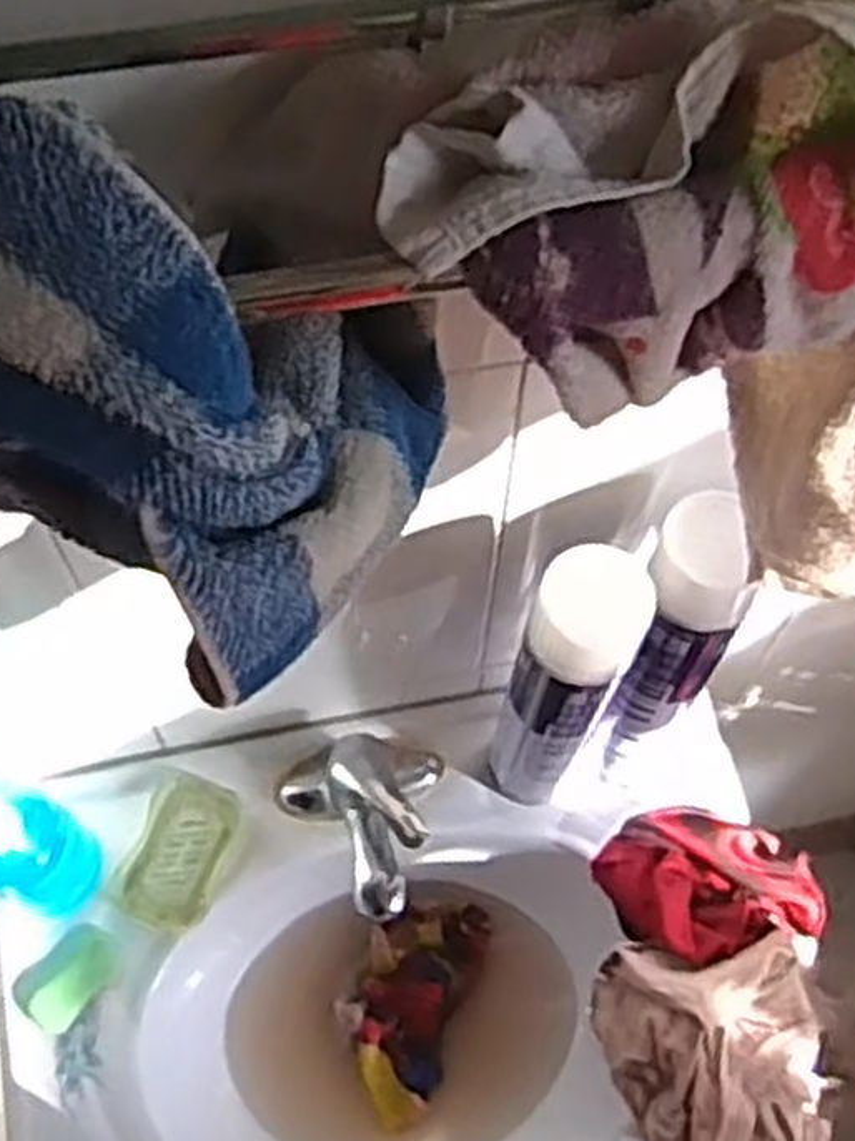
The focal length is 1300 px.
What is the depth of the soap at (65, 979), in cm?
92.0
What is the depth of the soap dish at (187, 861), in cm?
97.2
